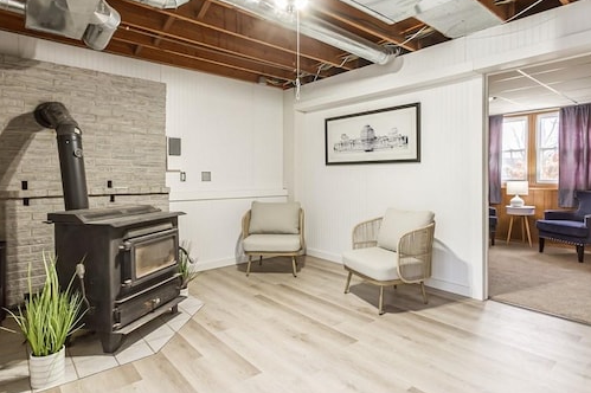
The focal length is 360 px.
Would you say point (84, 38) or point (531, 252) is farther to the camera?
point (531, 252)

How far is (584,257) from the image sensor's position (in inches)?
207

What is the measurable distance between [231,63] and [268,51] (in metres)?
0.56

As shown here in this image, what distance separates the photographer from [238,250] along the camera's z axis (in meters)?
5.00

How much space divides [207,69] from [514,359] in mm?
4351

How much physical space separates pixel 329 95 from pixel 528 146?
4.41 metres

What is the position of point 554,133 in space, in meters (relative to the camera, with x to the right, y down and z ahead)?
(4.69, -1.15, 6.30)

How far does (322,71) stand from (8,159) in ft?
11.9

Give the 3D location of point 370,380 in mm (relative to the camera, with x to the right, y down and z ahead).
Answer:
(447, 1095, 2181)

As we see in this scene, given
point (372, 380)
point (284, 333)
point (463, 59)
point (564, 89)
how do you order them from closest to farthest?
point (372, 380) → point (284, 333) → point (463, 59) → point (564, 89)

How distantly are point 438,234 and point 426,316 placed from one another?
1003 millimetres

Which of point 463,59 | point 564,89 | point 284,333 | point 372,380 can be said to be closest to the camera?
point 372,380

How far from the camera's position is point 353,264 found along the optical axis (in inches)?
137

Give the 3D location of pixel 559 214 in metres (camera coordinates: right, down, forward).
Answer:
(4.17, 0.28, 5.56)

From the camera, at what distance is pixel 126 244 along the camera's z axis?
2.60 meters

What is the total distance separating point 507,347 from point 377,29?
9.26 ft

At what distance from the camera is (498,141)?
681 cm

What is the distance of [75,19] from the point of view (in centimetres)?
247

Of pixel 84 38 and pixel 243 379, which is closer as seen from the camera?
pixel 243 379

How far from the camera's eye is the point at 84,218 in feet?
8.38

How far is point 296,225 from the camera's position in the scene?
4.70 meters

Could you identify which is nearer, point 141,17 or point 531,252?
point 141,17

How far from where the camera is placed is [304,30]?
2.98 m
